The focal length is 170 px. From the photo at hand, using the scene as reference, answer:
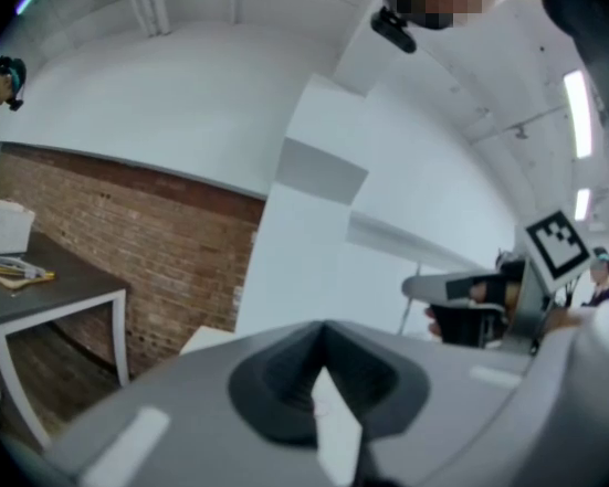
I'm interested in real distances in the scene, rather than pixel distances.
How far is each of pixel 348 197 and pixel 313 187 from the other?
18.2 centimetres

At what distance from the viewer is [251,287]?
68.3cm

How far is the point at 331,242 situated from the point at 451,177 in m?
1.465

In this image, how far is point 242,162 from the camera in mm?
753

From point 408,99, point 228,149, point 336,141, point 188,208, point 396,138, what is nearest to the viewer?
point 336,141

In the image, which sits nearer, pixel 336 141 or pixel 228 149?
pixel 336 141

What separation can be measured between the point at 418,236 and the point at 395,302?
0.488 m

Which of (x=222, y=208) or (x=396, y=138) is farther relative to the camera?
(x=396, y=138)

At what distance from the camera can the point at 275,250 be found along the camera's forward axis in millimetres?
715

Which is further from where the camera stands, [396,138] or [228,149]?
[396,138]

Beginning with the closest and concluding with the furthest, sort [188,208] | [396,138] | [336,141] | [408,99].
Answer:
[336,141], [188,208], [396,138], [408,99]

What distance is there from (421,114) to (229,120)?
1765 millimetres

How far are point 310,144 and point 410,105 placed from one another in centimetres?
147.7

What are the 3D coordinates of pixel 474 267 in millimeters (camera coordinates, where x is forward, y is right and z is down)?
(1303, 1865, 290)

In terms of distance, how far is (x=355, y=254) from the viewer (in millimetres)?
999

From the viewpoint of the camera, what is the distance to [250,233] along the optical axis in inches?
34.48

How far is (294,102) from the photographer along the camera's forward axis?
83.5cm

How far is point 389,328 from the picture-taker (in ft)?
3.382

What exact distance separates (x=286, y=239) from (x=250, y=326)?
41.2cm

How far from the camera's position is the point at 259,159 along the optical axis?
77.3cm

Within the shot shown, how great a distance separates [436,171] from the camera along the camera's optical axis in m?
1.101

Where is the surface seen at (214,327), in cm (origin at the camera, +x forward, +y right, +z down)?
(79.9, -48.5, 44.9)

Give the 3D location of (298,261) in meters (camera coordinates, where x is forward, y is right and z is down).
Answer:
(0.735, -0.025, 0.078)
